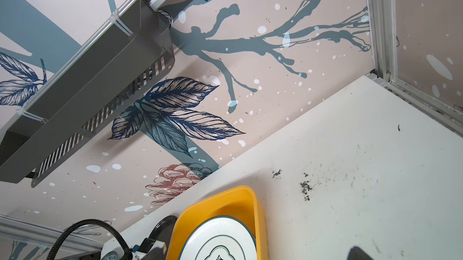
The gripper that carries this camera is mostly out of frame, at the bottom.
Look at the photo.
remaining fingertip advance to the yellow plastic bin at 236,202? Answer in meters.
About 0.302 m along the axis.
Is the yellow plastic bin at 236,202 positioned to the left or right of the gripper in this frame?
The answer is left.
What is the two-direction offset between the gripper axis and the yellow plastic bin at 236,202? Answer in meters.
You'd move 0.053 m to the left and 0.231 m down.
